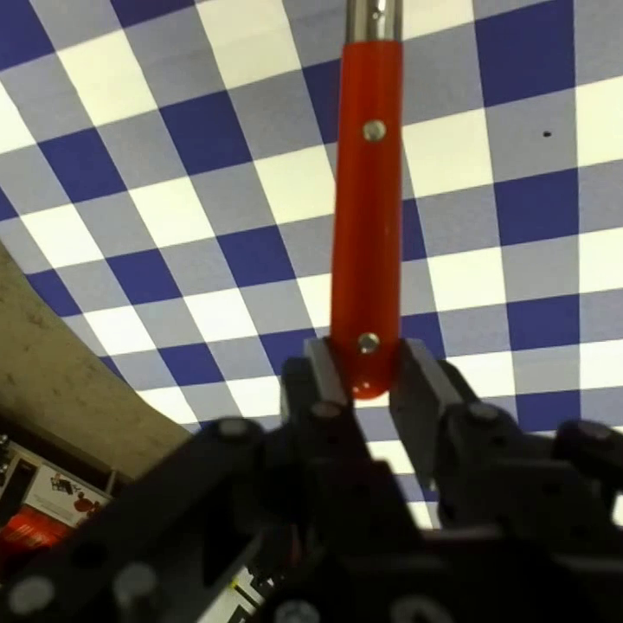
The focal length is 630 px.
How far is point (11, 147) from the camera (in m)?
0.385
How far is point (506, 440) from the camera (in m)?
0.120
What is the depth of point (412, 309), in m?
0.409
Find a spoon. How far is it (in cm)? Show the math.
Location: (369, 200)
Opposite edges: (336, 198), (401, 200)
Span in pixels = √((401 − 336)² + (200 − 198)²) = 65 px
Real span ≈ 1.5 cm
Distance = focal length × real span / span in pixels = 630 × 1.5 / 65 = 14.5 cm
